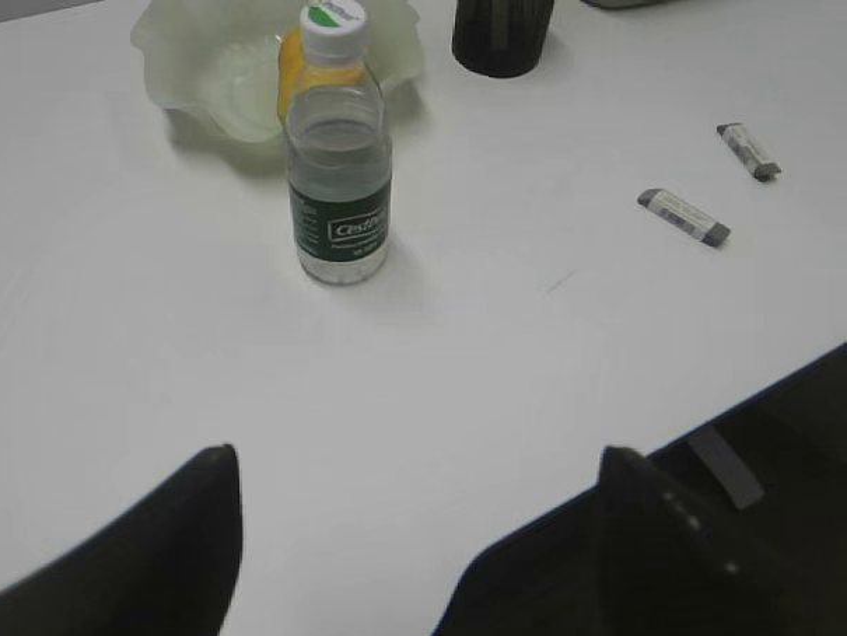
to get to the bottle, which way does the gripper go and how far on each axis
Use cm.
left: 3.6, then up: 2.1, then forward: 26.3
